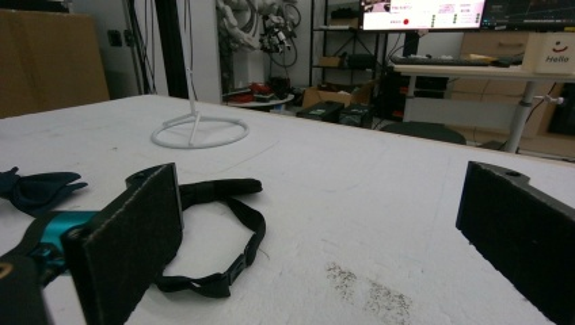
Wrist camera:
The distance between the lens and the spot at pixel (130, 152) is 36cm.
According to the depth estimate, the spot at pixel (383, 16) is 157cm from the camera.
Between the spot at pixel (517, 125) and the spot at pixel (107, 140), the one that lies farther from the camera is the spot at pixel (517, 125).
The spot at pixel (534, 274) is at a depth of 6cm.
